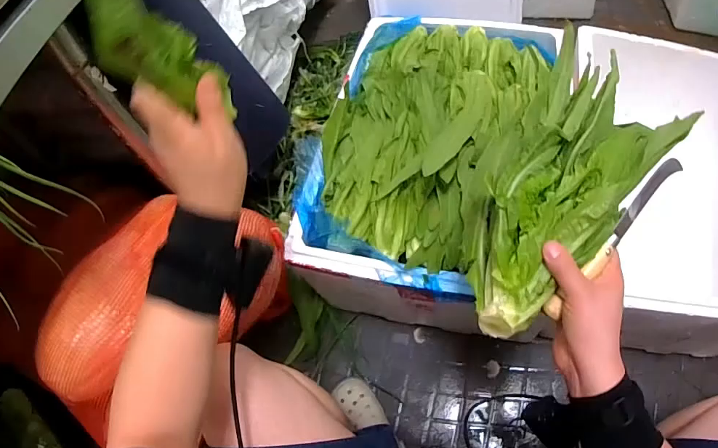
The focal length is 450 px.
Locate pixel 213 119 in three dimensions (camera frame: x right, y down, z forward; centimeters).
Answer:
(-11.2, -7.9, 32.4)

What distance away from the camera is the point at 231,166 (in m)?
0.338

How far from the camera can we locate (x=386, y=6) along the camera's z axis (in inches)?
47.14

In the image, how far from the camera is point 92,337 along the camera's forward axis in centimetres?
52.9

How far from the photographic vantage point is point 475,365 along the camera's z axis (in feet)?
2.833

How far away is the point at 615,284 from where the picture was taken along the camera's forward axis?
35.0cm

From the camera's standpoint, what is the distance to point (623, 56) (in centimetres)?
80.9

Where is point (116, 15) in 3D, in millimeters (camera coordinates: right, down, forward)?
(-149, -123, 221)

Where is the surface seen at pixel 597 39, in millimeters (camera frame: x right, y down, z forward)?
(499, -368, 775)

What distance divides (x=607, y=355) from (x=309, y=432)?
0.324 m

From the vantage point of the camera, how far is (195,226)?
1.137 feet

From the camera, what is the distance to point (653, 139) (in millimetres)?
404

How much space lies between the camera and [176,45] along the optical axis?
0.290 m

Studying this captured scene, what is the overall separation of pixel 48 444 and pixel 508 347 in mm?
978

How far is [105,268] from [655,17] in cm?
171.2

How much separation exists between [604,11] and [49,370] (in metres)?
1.751
